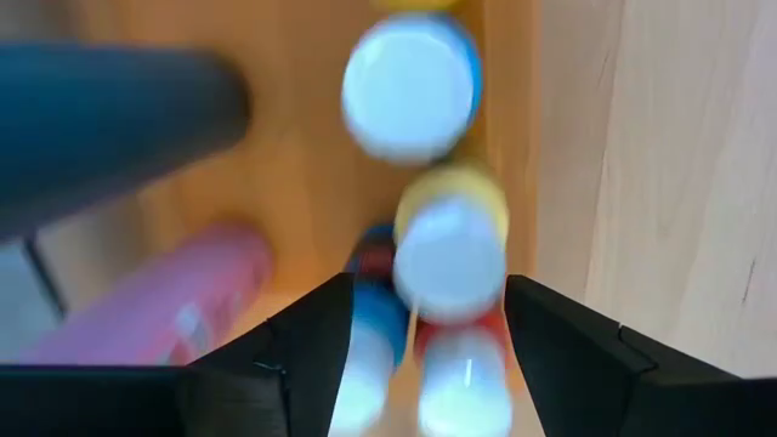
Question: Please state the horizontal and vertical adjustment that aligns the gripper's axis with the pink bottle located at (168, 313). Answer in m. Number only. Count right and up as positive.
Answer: [-0.095, -0.028]

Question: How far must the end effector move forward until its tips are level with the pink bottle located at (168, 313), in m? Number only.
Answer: 0.031

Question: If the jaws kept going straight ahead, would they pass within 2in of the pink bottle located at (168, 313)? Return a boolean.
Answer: False

